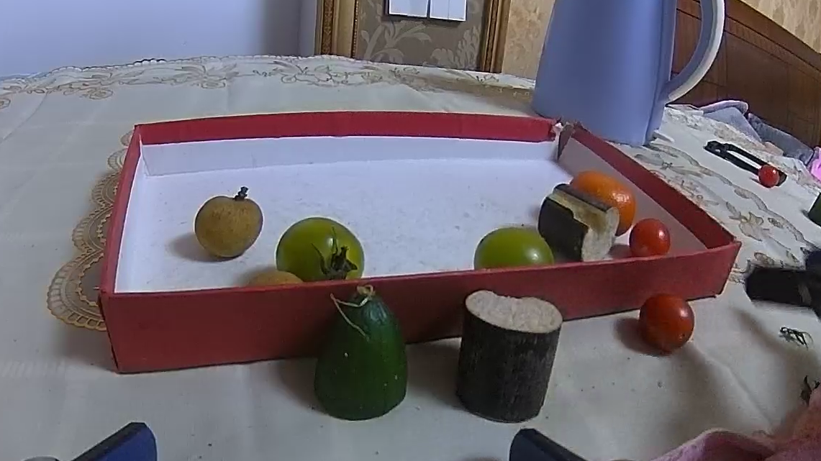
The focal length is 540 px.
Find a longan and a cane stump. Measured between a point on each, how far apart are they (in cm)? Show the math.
Longan: at (227, 226), depth: about 22.6 cm
Cane stump: at (506, 354), depth: about 16.1 cm
Gap in the image plane: about 11.0 cm
Depth gap = 22.6 - 16.1 = 6.5 cm
Distance = sqrt(gap in the image plane^2 + depth gap^2) = sqrt(11.0^2 + 6.5^2) = 12.8 cm
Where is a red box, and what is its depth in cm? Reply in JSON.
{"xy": [275, 323], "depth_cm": 17.4}
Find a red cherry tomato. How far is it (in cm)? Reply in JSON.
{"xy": [648, 238], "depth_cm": 25.5}
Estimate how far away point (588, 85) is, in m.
0.471
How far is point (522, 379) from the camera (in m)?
0.163
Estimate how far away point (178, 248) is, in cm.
24.3
